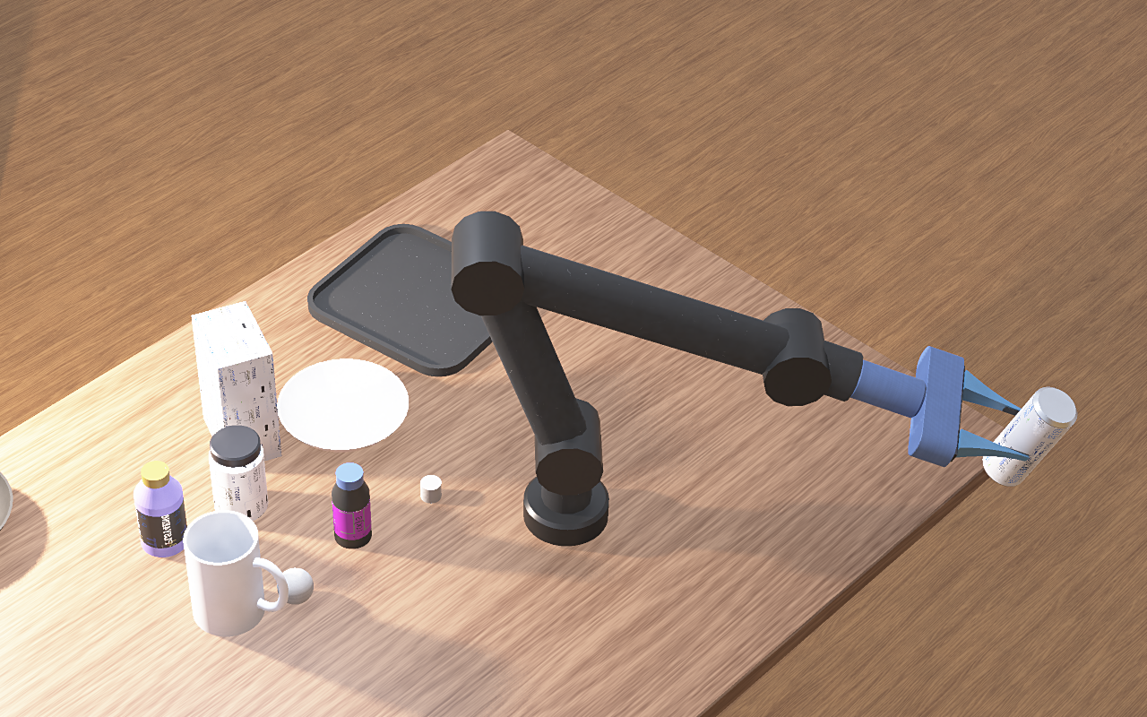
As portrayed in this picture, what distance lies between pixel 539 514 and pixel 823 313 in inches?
57.87

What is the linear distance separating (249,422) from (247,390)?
0.050 metres

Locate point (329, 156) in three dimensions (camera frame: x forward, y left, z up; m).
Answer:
(4.149, 0.454, 0.376)

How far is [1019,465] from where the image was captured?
8.124ft

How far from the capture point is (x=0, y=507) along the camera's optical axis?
2.498 m

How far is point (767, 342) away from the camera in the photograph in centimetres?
239.3

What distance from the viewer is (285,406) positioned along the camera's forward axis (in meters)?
2.625

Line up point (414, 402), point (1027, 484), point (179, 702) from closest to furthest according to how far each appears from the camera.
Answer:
point (179, 702)
point (414, 402)
point (1027, 484)

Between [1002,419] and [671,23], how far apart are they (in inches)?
48.86

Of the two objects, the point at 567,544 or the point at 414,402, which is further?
the point at 414,402

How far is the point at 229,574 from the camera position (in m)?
2.331

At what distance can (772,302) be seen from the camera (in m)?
2.822

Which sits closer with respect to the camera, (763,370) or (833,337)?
(763,370)

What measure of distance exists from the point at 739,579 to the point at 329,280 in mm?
690

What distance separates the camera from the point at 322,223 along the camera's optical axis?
400.4 cm

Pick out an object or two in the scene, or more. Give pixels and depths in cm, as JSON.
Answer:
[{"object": "cylinder", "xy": [431, 488], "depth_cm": 253.5}, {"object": "can", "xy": [1031, 435], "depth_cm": 243.5}]

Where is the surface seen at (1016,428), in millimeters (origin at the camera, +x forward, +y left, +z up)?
(2452, -487, -77)

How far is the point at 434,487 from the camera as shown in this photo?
2.537 m
